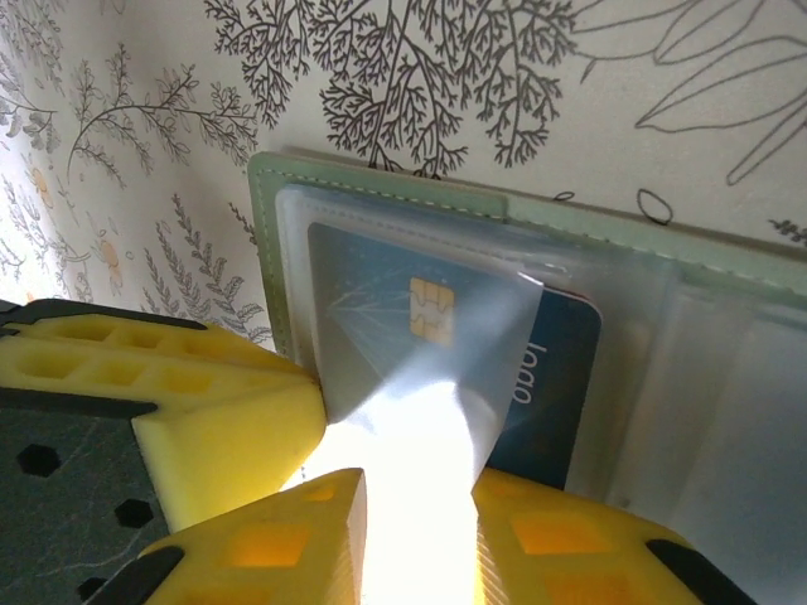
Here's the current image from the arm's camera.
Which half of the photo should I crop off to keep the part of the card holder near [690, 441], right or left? Left
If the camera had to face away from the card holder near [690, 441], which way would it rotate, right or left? Left
